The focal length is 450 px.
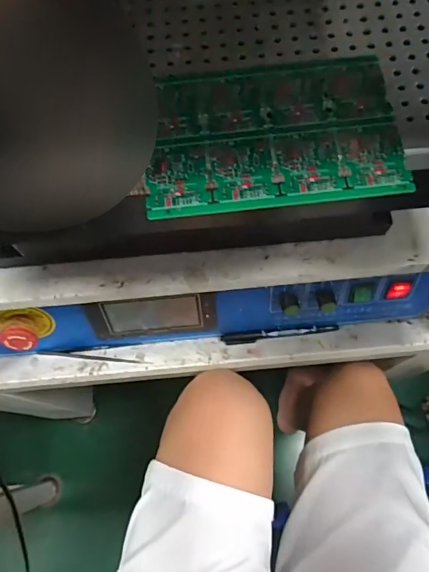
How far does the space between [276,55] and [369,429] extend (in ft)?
1.404

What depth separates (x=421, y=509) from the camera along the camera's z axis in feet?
1.603

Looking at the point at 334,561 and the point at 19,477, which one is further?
the point at 19,477

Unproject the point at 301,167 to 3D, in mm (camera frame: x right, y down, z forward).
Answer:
(43, -59, 222)

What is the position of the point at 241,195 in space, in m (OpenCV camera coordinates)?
(0.013, -0.044, 0.218)

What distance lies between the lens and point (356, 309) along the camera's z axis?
0.515m

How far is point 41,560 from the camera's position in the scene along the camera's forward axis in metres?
0.935

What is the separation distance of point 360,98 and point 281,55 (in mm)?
50

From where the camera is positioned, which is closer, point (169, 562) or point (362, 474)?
point (169, 562)

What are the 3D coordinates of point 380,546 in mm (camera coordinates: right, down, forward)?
(170, 267, 461)

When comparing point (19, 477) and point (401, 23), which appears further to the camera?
point (19, 477)

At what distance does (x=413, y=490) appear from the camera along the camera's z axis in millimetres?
497

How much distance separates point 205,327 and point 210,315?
20mm

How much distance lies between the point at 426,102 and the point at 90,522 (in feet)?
3.452

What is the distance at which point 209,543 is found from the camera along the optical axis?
1.401 ft

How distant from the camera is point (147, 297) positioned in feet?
1.339

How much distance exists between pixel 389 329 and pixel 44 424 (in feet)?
2.703

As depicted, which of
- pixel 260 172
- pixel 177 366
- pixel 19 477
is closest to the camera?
pixel 260 172

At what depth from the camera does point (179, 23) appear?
0.257 m

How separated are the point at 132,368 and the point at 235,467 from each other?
0.160 m

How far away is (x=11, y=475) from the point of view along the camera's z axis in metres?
1.027

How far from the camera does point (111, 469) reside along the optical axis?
1.034 metres

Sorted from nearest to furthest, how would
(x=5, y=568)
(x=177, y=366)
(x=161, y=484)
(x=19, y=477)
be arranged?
(x=161, y=484) → (x=177, y=366) → (x=5, y=568) → (x=19, y=477)
